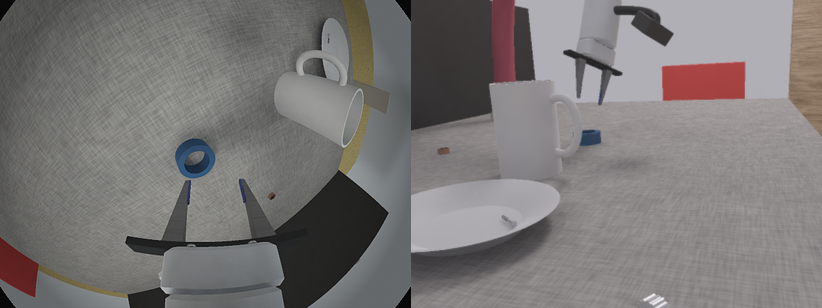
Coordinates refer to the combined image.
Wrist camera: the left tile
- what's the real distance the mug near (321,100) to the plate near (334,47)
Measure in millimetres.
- 225 mm.
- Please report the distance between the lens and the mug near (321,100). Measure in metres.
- 0.127 m.
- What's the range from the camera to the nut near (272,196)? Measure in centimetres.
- 31.6 cm.
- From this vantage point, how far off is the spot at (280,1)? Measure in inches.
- 4.6 in.
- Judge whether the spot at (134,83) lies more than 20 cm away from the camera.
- No.
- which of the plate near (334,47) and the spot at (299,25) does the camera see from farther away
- The plate near (334,47).
